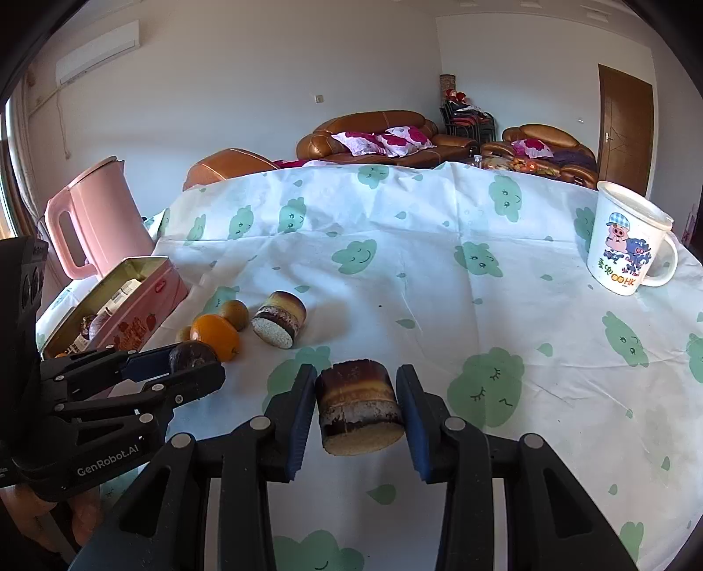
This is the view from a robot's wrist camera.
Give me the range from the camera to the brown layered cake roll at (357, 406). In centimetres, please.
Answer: It's roughly 9.2 centimetres from the lens.
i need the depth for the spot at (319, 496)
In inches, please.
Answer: Looks like 4.3 inches.
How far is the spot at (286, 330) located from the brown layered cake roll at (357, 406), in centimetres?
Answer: Best guess: 9.8 centimetres.
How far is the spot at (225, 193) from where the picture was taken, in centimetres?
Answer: The depth is 39.6 centimetres.
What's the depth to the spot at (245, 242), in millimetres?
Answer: 344 millimetres or so.
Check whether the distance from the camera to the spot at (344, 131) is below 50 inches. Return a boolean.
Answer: false
